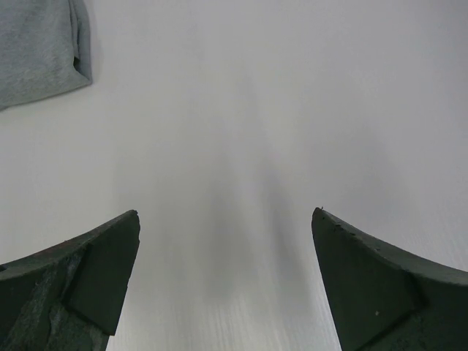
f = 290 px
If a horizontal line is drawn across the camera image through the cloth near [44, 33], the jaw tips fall below it.
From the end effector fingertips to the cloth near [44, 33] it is 0.32 meters.
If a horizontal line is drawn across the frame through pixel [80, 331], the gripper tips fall above it.
